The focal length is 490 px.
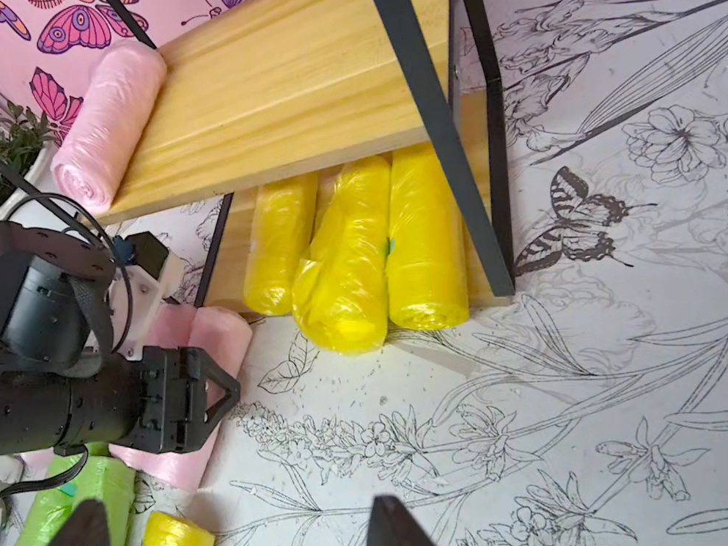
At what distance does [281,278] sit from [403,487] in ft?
0.544

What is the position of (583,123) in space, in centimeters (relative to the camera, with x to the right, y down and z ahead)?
(16.2, -11.0, 43.7)

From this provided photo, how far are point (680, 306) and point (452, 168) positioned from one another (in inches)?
6.77

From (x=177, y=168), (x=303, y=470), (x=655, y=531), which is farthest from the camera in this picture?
(x=303, y=470)

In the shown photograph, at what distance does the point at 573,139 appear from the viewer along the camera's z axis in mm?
433

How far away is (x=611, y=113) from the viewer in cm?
43.3

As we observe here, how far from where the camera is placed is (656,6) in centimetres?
46.6

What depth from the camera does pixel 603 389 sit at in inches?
13.44

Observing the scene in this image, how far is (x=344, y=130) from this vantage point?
27.1 cm

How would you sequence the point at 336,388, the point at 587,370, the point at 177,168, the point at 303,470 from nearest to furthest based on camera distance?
1. the point at 177,168
2. the point at 587,370
3. the point at 303,470
4. the point at 336,388

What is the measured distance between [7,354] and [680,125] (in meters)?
0.455

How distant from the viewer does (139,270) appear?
341 mm

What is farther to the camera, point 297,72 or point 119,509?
point 119,509

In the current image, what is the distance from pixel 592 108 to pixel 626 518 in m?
0.277

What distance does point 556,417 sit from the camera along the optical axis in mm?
342

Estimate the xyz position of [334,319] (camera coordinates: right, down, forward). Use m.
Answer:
(-0.025, 0.031, 0.365)

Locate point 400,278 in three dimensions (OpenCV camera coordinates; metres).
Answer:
(0.021, 0.003, 0.365)

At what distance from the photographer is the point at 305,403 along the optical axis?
0.405 metres

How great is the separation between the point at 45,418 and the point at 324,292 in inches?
7.92

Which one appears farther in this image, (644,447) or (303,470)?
(303,470)

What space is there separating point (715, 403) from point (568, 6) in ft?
1.127

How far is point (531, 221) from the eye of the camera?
1.349 ft

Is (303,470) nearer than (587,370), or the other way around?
(587,370)
